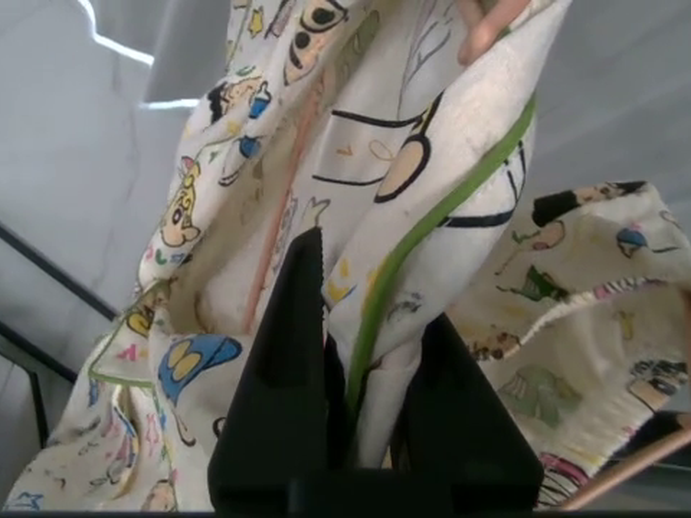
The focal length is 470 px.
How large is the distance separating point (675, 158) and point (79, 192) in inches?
44.52

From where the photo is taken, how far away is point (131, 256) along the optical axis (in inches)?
41.60

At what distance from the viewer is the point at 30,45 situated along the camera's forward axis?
103.4 cm

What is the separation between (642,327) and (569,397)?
1.64 inches

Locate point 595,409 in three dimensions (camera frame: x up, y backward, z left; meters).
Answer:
(-0.062, -0.202, -0.103)

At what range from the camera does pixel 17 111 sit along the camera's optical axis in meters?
0.990

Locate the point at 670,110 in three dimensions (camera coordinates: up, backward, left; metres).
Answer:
(0.199, -0.660, -0.431)

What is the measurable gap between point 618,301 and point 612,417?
0.049 meters

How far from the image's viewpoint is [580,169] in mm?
795

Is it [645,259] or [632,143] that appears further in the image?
[632,143]

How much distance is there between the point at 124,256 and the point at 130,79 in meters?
0.459

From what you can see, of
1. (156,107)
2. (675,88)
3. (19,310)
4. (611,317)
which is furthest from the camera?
(156,107)

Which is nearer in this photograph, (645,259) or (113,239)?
(645,259)

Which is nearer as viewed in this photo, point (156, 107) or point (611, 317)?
point (611, 317)

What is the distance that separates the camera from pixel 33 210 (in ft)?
3.177

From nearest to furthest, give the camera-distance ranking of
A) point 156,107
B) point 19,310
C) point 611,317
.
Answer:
point 611,317 → point 19,310 → point 156,107

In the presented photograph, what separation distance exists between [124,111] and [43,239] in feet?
1.228

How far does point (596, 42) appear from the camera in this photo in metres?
0.634

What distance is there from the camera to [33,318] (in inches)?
36.33

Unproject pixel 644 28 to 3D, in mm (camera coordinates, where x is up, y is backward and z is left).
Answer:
(282, -600, -363)

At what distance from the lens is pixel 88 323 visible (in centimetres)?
97.5

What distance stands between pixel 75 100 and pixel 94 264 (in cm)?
40.3

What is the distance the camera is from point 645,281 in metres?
0.201
